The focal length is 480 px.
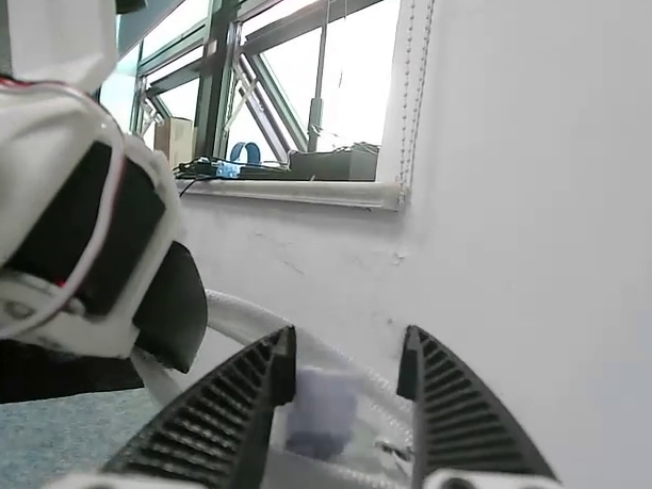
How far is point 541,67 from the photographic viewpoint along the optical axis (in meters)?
0.439

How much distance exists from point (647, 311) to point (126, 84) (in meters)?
1.993

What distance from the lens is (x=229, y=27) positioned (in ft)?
4.188

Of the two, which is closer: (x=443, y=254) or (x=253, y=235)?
(x=443, y=254)

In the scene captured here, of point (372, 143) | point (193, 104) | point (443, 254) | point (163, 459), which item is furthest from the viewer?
point (193, 104)

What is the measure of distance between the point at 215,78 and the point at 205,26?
0.236 m

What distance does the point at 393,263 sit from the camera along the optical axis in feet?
1.798

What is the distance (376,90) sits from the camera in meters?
0.784

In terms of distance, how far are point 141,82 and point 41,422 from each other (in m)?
1.727

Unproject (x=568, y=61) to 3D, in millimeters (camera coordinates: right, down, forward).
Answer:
(215, -162, 420)

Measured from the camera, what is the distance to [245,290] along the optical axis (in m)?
0.799

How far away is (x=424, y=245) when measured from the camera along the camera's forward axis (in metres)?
0.517

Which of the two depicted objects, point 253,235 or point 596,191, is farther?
point 253,235

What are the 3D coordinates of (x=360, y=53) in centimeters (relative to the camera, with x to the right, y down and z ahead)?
(6.1, -33.5, 84.1)

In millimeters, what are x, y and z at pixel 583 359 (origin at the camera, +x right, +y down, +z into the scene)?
(206, 92, 381)

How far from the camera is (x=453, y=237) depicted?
1.610ft

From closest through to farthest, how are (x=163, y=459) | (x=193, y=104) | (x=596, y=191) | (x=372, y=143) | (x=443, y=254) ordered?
(x=163, y=459), (x=596, y=191), (x=443, y=254), (x=372, y=143), (x=193, y=104)

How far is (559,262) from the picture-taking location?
1.324 feet

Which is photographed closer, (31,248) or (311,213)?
(31,248)

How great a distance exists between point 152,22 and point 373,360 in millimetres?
1318

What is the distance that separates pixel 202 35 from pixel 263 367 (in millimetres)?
1501

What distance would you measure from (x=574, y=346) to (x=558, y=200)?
12.3 cm

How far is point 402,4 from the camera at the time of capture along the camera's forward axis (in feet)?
1.916
